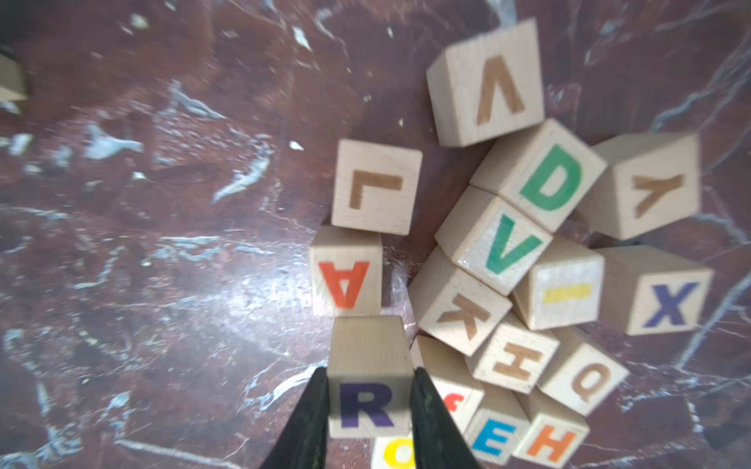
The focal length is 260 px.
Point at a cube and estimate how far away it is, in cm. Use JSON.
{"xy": [376, 170], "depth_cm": 9.5}
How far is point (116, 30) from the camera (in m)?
0.11
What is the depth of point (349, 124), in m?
0.12
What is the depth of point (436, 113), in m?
0.11
